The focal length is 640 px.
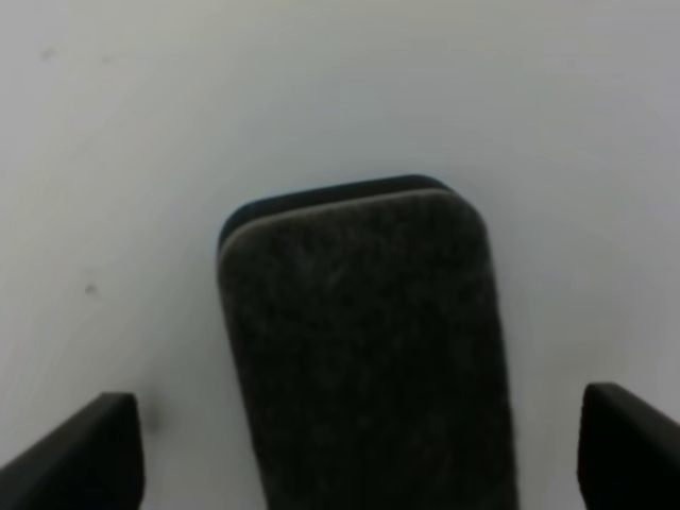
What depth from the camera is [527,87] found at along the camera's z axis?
4.85 inches

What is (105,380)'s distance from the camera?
0.427ft

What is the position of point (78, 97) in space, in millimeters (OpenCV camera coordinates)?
(-45, -28, 111)

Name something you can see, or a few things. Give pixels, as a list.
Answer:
- dark eraser (368, 339)

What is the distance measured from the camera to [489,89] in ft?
0.401

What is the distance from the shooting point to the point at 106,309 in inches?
4.92

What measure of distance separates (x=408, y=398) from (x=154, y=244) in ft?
0.182

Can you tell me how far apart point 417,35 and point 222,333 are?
69mm

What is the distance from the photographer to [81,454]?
0.104 m

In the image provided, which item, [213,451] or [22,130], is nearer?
[22,130]

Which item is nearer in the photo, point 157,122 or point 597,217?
point 157,122

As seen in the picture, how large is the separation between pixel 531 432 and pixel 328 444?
0.061 m

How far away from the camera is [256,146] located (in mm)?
119

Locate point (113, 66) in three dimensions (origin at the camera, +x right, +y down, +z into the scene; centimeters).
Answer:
(-3.8, -3.3, 11.0)

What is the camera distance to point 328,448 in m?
0.115

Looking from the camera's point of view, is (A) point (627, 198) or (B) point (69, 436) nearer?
(B) point (69, 436)

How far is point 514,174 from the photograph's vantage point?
12.9cm

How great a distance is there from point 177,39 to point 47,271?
4.9 centimetres
